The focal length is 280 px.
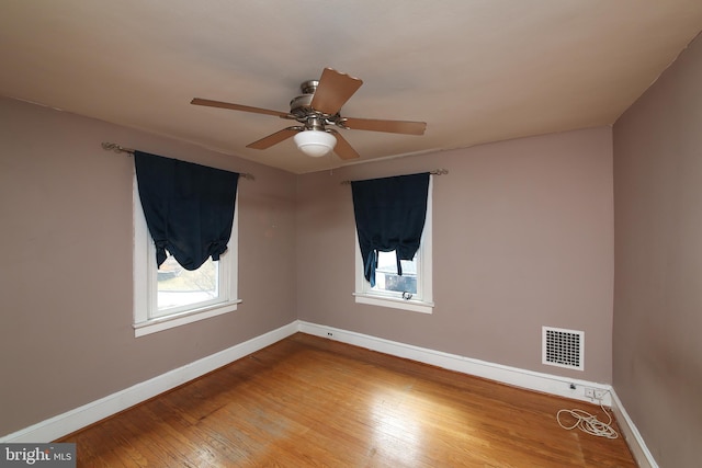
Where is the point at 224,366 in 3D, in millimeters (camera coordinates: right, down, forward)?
(-1369, 1434, 2998)

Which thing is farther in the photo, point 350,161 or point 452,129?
point 350,161

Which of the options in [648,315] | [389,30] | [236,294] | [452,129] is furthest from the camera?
[236,294]

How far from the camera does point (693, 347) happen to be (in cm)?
128

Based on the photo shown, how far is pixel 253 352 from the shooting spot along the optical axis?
10.9ft

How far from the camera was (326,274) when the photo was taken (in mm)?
3789

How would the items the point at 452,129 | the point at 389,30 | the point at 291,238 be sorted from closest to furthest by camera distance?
the point at 389,30 → the point at 452,129 → the point at 291,238

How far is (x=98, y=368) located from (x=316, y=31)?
2.80 meters

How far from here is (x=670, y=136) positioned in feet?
4.84

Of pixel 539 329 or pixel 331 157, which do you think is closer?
pixel 539 329

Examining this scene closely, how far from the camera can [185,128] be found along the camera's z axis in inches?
93.1

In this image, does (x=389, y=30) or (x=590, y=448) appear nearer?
(x=389, y=30)

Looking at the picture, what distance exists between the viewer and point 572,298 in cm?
240

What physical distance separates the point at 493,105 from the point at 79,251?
3189mm

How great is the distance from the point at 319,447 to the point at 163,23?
250 cm

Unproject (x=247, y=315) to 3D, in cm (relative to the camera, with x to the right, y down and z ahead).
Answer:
(-123, 97, 330)

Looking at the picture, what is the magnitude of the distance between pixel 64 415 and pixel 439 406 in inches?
110

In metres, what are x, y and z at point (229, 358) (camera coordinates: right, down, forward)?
(-1.35, 1.39, 3.08)

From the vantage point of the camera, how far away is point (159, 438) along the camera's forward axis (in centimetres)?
195

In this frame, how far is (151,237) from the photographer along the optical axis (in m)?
2.46

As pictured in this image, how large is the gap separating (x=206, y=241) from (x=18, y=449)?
181 centimetres

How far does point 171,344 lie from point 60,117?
200 centimetres

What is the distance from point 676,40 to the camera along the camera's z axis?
127 centimetres
